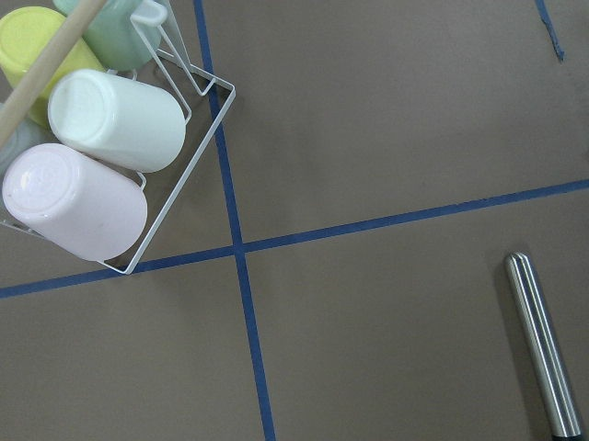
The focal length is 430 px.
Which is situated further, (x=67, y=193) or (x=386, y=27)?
(x=386, y=27)

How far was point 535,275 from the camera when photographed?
428 millimetres

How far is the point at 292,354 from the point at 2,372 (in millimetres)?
278

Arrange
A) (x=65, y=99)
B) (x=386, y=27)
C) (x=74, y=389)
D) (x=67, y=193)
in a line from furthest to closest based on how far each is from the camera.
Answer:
(x=386, y=27) → (x=74, y=389) → (x=65, y=99) → (x=67, y=193)

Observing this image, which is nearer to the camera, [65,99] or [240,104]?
[65,99]

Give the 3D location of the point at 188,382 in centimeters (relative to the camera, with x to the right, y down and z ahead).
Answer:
(-10.2, 15.4, 41.1)

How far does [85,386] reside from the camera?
40.7 cm

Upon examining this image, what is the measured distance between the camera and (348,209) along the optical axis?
17.75 inches

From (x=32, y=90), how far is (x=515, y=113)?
1.529ft

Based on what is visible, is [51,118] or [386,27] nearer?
[51,118]

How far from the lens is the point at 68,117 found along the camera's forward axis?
0.30m

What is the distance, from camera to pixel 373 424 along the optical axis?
408mm

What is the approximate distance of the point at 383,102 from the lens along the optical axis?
18.78 inches

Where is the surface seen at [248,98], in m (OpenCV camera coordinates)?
(-0.052, -0.138, 0.473)

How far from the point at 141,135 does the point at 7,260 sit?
0.753 feet

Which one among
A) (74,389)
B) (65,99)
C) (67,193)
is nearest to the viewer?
(67,193)

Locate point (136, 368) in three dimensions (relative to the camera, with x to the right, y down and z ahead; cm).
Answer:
(-15.2, 14.1, 41.2)

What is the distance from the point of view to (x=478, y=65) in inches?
19.27

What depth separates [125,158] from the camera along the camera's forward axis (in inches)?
13.01

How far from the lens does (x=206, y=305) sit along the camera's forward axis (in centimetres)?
42.6

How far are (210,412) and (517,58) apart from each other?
508 mm

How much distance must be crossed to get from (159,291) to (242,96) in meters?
0.23

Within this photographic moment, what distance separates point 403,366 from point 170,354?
22.7 cm
